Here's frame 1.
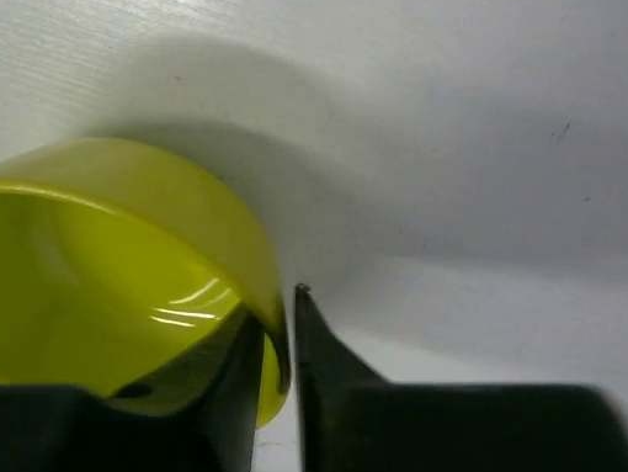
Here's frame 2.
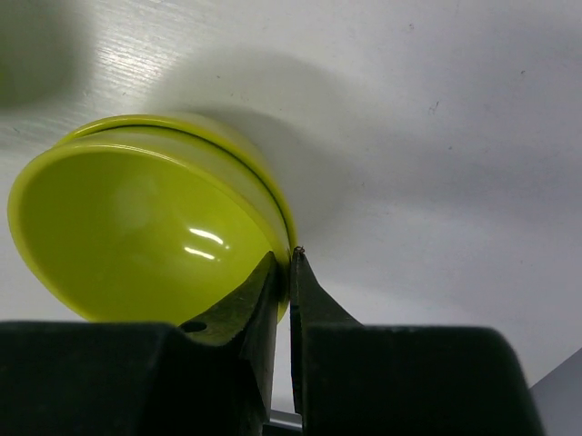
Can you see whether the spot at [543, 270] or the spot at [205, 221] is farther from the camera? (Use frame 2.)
spot at [543, 270]
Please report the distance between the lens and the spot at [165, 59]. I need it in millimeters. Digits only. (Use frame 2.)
160
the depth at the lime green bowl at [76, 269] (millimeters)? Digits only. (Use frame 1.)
178
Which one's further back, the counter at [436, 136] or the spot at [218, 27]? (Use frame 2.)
counter at [436, 136]
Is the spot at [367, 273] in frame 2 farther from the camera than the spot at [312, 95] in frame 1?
Yes.
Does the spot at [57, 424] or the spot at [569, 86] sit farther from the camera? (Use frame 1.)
spot at [569, 86]
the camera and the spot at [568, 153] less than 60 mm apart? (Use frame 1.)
No.
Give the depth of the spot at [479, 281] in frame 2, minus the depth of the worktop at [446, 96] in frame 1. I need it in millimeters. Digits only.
105
